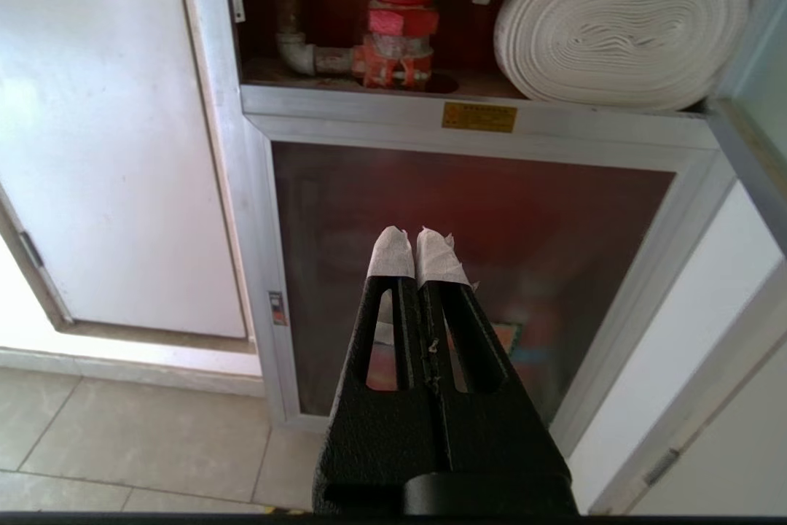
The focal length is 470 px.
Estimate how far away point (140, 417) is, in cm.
129.6
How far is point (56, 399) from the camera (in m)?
1.319
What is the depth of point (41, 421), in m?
1.271
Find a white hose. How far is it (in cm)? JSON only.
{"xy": [634, 53], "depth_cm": 56.6}
